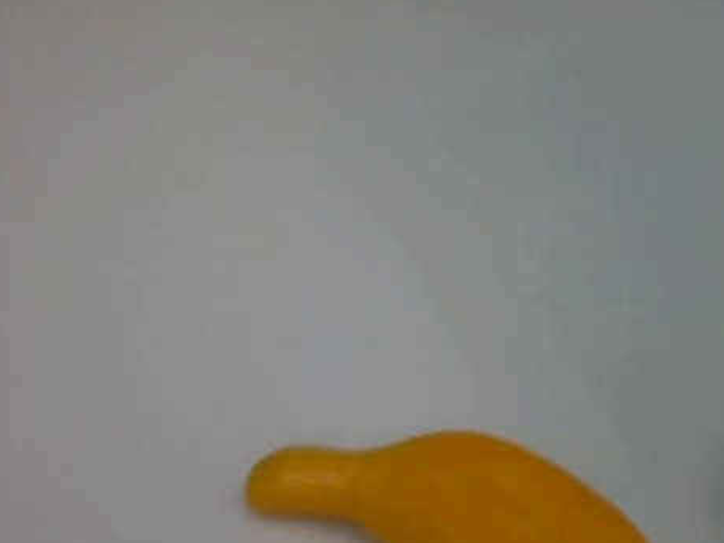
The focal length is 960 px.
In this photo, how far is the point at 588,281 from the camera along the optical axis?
0.926ft

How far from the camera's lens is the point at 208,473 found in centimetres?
22.8

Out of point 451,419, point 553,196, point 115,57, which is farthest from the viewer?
point 115,57

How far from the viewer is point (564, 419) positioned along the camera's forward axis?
245mm

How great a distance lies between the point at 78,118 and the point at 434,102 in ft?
0.39

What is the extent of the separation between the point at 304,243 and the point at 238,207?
0.082 ft

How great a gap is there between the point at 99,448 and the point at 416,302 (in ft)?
0.31

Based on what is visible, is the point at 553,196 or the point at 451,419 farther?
the point at 553,196

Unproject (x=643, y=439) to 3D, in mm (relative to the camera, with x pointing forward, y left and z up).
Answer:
(243, -72, -43)

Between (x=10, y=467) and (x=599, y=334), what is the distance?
0.508 feet

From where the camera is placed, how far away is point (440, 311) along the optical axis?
26.9 centimetres

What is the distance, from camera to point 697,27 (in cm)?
40.1

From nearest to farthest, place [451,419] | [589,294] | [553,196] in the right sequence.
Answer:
[451,419] → [589,294] → [553,196]

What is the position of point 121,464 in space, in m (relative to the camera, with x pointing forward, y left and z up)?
(0.228, 0.056, -0.045)

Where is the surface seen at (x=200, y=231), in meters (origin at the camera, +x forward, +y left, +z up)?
(0.286, 0.047, 0.012)

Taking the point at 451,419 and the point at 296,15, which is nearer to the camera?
the point at 451,419

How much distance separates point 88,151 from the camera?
309mm

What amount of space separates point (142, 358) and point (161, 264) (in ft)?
0.11

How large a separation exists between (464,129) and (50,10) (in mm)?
159

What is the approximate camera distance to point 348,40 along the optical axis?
1.214 feet

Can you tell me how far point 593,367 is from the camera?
259 mm

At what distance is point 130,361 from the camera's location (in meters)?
0.25

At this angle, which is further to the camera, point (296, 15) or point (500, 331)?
point (296, 15)
